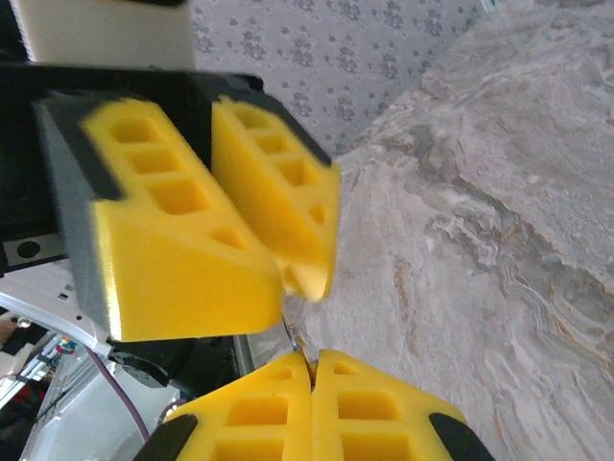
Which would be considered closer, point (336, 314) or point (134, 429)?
point (336, 314)

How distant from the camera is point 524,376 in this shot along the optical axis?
0.260m

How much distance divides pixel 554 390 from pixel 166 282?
272 mm

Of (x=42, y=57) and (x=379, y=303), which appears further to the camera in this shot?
(x=379, y=303)

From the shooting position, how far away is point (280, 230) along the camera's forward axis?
0.094m

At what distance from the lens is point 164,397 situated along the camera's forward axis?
1.832 ft

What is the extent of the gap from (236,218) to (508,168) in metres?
0.391

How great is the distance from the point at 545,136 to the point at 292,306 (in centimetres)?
34.7

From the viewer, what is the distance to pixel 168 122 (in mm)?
94

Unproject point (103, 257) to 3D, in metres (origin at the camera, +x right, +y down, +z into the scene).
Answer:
(-0.040, 0.005, 0.072)

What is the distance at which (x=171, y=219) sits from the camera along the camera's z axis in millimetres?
72

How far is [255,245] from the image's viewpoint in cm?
7.6

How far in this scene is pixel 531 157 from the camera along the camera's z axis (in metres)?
0.381

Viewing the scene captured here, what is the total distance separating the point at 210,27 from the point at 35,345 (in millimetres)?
1042

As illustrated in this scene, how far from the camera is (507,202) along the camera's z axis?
36.6cm

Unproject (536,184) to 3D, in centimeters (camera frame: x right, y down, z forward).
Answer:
(21.8, -4.4, 35.5)

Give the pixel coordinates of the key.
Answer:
[305,351]

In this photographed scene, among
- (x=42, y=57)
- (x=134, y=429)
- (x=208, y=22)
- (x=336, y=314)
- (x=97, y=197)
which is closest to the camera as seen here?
(x=97, y=197)
